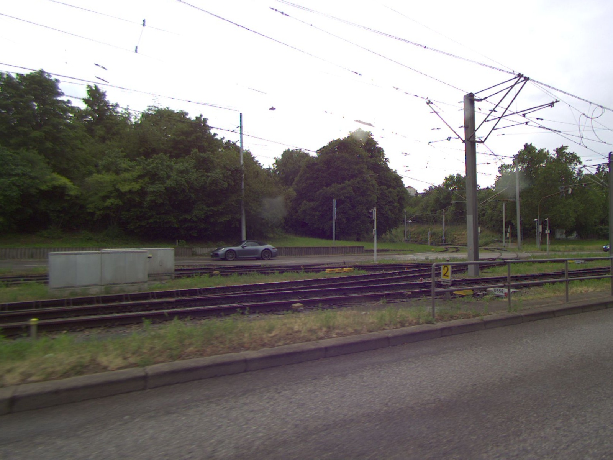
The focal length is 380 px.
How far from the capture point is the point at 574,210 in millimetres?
57828

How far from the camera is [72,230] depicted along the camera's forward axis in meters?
26.8

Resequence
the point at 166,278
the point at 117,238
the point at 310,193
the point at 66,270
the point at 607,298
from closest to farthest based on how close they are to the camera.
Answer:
the point at 607,298, the point at 66,270, the point at 166,278, the point at 117,238, the point at 310,193

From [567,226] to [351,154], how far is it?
156ft

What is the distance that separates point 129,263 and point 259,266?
300 inches

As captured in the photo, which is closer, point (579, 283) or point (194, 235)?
point (579, 283)

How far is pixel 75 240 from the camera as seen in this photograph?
24.9 meters

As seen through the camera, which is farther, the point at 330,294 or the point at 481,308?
the point at 330,294

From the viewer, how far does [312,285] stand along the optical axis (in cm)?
1124

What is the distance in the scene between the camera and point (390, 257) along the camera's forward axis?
78.9 ft

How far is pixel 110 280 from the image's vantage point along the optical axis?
416 inches

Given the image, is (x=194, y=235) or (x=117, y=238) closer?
(x=117, y=238)

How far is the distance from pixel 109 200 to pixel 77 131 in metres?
11.5

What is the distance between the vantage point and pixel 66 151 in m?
32.3

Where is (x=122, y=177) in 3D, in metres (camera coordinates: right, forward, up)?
(-12.13, 25.82, 3.31)

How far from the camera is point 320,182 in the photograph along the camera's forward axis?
142ft

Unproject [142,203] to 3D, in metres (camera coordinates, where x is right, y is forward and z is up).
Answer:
(-11.23, 26.83, 1.72)

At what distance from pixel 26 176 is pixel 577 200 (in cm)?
6896

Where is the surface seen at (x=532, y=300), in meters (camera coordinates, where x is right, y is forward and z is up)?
(4.74, 7.60, -1.42)

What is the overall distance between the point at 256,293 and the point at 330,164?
117 ft

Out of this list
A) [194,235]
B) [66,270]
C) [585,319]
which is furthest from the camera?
[194,235]

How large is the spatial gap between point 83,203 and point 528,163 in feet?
209

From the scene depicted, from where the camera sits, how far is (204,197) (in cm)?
2934
